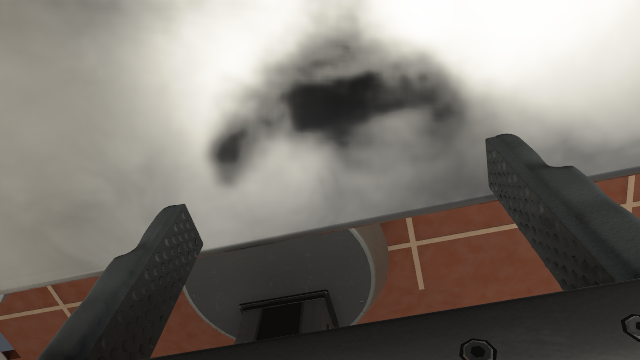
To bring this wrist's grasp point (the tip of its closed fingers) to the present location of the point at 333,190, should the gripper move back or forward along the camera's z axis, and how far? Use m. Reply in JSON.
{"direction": "forward", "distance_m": 0.034}

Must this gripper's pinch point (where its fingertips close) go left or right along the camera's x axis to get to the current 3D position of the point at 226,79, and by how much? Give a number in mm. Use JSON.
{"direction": "left", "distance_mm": 43}

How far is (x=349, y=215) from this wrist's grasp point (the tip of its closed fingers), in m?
0.042

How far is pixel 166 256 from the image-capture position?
134 millimetres

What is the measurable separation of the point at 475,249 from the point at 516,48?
1175 millimetres

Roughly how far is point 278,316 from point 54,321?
3.211 feet

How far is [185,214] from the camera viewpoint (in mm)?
153

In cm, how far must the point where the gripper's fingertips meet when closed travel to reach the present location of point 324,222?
4.5

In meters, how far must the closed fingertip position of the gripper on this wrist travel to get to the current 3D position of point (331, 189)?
0.034

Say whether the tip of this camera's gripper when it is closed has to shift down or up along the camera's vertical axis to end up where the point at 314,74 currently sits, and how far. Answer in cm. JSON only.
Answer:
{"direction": "up", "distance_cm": 4.8}

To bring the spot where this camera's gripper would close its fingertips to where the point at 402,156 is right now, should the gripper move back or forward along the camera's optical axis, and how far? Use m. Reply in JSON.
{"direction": "forward", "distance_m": 0.025}

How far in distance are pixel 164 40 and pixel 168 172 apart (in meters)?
0.058

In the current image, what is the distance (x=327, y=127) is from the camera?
17.3 centimetres

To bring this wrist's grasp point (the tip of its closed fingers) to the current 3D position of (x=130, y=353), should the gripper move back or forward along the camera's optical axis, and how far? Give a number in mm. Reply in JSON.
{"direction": "back", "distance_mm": 45}

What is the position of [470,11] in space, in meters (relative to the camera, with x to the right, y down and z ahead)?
(0.055, -0.062, 0.151)

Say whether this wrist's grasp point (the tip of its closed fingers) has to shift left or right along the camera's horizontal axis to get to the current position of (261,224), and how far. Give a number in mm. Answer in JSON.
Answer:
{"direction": "left", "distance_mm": 33}

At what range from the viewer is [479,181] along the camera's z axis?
0.182 m

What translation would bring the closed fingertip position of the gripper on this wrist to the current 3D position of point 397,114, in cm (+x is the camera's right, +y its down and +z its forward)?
(2.7, -3.3, 1.7)

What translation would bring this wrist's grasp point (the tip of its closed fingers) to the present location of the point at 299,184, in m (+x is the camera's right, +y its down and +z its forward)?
(-0.014, -0.004, 0.034)

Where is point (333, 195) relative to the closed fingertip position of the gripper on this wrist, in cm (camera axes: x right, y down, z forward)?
(0.1, 0.2, 3.5)
